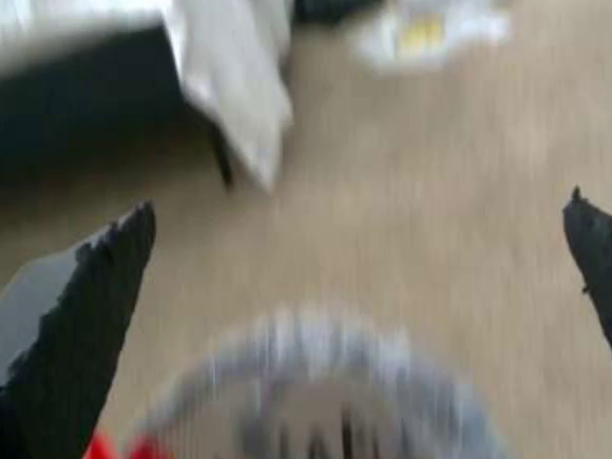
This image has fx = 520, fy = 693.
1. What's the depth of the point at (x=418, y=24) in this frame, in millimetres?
Depth: 1577 millimetres.
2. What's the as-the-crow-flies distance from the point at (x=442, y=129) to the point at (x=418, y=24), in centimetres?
Close to 52.3 centimetres.
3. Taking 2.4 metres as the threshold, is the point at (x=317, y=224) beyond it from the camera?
no
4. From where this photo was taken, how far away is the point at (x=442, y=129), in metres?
1.154 metres from the camera.
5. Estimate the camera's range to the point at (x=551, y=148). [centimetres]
Looks like 98.5 centimetres.
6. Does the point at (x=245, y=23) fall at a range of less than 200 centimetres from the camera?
yes
